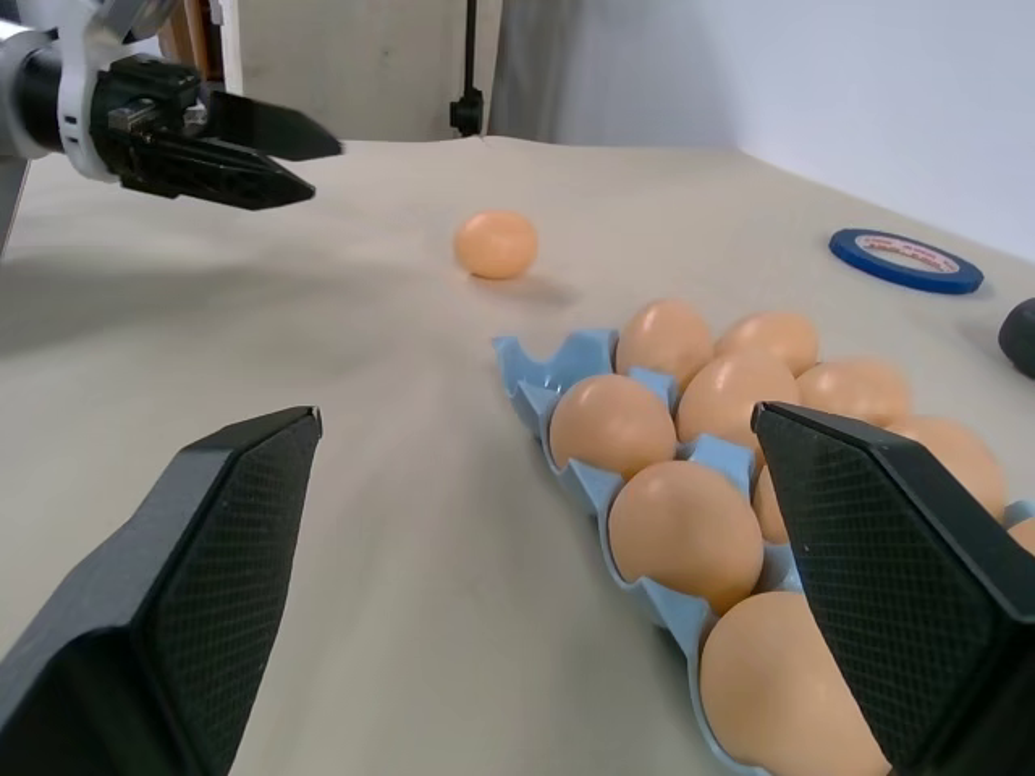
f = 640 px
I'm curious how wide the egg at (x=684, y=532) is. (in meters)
That'd be about 0.042 m.
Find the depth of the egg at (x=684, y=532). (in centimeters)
I'd estimate 17.0 cm.
